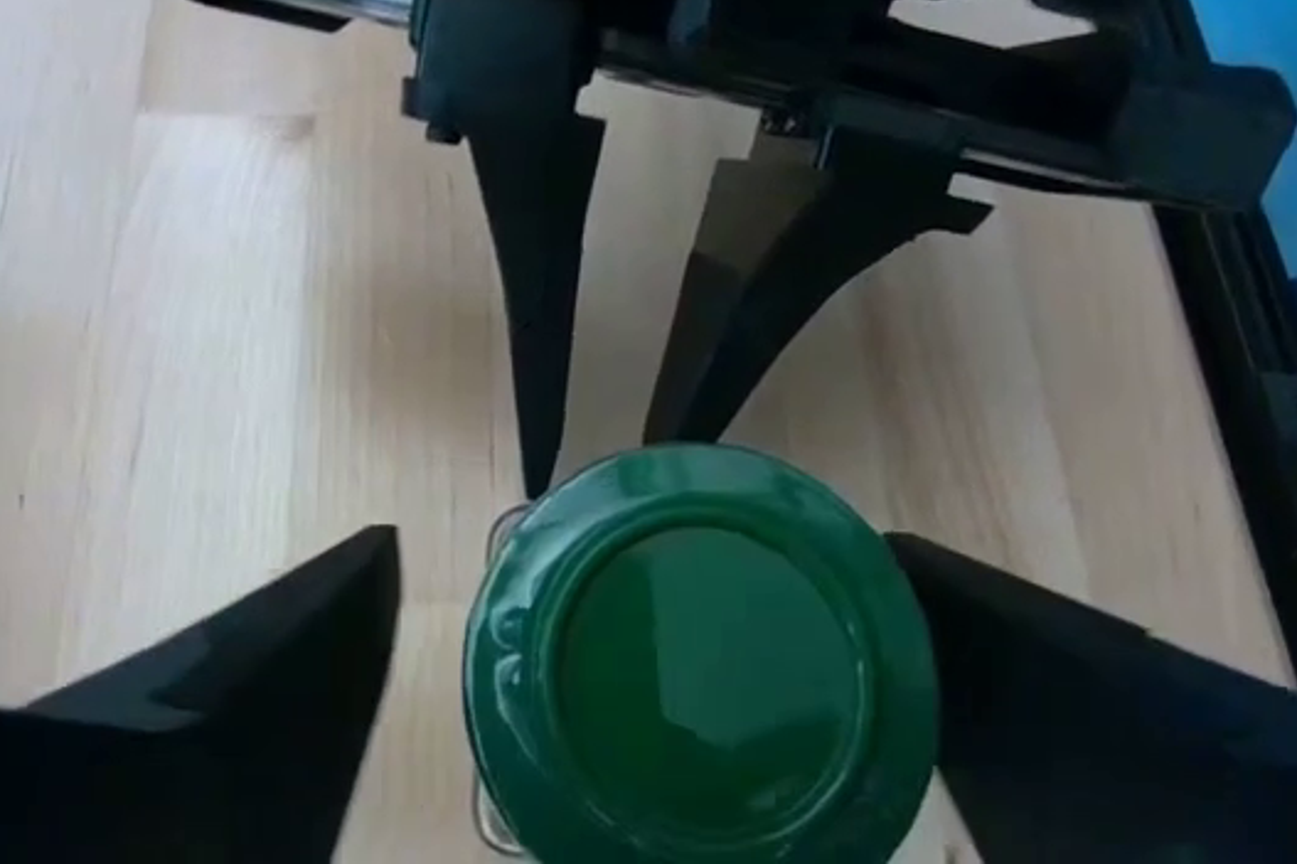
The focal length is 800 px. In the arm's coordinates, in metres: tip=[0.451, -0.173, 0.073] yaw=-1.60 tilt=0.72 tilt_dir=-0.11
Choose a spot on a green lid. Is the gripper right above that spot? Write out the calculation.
Green lid: at (700, 688)
Where the gripper would land: (619, 568)
Gap right in the image: about 0.002 m
Gap up in the image: about -0.018 m
Image right, in the arm's axes = (cos(yaw), sin(yaw)) = (cos(-1.60), sin(-1.60)) = (-0.029, -1.000)
Image up, in the arm's axes = (-sin(yaw), cos(yaw)) = (1.000, -0.029)
Move = gap right * image right + gap up * image up = 0.002 * (-0.029, -1.000) + (-0.018) * (1.000, -0.029) = (-0.018, -0.001) m
New position = tip + move = (0.451, -0.173) + (-0.018, -0.001) = (0.433, -0.174) m
Distance to move = sqrt((-0.018)^2 + (-0.001)^2) = 0.018 m
Lined up (within 0.02 m)? 0.018 < 0.02, so yes
